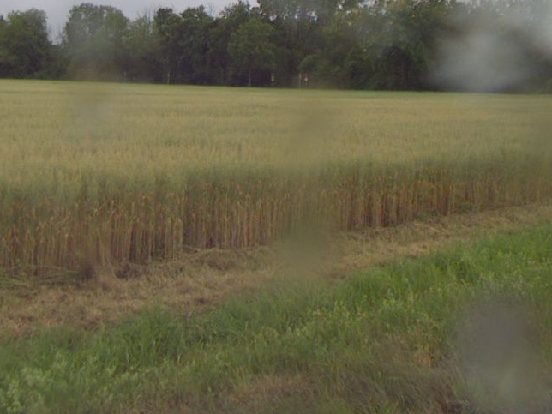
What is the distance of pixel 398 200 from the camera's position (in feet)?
40.0

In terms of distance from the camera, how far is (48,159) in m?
9.39

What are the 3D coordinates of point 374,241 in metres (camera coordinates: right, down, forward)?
(1.10, 0.37, 10.42)

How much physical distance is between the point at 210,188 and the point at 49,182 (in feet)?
7.54

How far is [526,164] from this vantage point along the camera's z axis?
14.8m

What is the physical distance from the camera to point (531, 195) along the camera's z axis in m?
15.0

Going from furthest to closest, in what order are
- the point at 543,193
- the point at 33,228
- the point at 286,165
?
the point at 543,193 → the point at 286,165 → the point at 33,228

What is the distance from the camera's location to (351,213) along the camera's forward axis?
1172cm

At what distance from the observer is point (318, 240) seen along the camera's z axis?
33.3 ft

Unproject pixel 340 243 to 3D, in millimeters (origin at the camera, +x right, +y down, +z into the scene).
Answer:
(690, 377, 9919)

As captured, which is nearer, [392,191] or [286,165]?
[286,165]

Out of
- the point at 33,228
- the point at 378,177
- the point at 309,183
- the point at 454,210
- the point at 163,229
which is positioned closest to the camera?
the point at 33,228

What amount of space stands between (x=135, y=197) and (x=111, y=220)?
34cm

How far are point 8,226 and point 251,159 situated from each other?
11.4 feet

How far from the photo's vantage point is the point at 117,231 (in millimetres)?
8708

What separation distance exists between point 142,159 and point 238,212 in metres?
1.25

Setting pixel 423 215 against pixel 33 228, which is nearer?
pixel 33 228

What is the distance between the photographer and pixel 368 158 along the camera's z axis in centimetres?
1164

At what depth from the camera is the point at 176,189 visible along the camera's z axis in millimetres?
8857

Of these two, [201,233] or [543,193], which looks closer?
[201,233]

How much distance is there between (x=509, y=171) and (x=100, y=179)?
7837 millimetres

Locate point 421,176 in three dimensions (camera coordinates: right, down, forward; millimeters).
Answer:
(2112, -468, 13320)

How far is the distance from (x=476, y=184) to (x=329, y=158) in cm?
367
